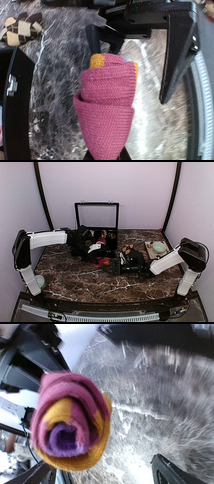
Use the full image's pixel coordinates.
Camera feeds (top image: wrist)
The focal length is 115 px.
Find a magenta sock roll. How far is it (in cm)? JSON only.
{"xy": [107, 110], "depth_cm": 6.1}
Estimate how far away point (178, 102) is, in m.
0.23
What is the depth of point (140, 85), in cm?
22.6
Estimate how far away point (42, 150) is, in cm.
17.1
